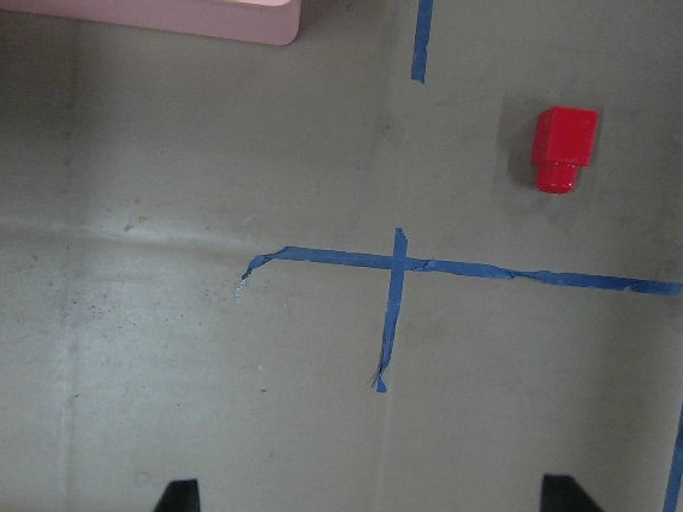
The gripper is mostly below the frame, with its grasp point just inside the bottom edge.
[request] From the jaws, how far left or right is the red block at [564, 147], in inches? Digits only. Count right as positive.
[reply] 6.0
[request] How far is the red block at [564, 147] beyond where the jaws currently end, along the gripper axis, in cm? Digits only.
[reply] 24.0
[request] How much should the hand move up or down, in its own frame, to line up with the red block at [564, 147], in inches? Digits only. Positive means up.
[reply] 5.1
